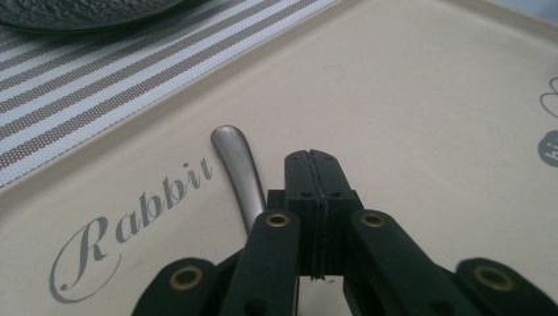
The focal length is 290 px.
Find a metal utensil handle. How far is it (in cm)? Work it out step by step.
Location: (238, 169)
Endpoints: (231, 181), (257, 172)
Span in the image = sqrt((257 - 231)^2 + (181 - 172)^2) = 28 px
True span ≈ 1.4 cm
Depth = focal length * true span / span in the image = 290 * 1.4 / 28 = 14.5 cm
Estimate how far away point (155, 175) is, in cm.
15.0
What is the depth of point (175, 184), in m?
0.15
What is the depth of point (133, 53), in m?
0.21
